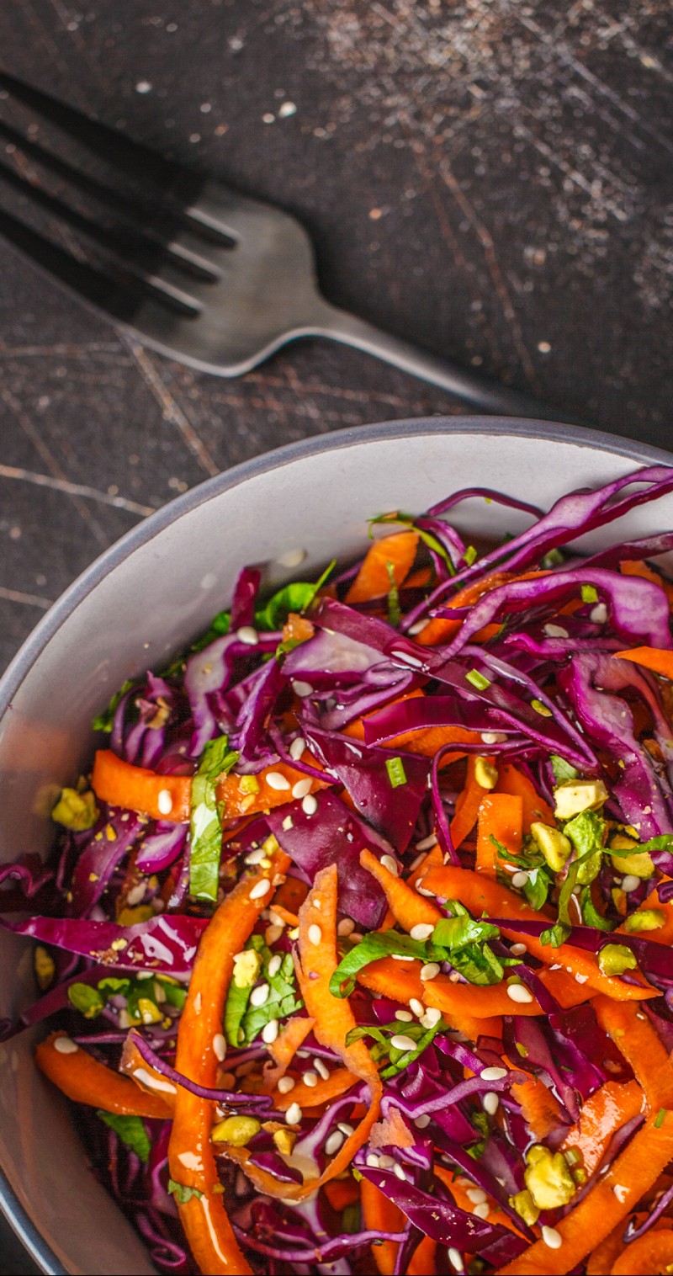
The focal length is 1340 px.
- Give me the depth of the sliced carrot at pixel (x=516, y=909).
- 0.189m.
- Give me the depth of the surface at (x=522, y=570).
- 0.203m.
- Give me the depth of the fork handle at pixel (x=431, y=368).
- 0.237m.
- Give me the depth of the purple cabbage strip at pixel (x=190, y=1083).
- 0.193m.
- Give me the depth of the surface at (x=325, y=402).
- 0.246m.
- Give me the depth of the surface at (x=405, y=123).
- 0.248m.
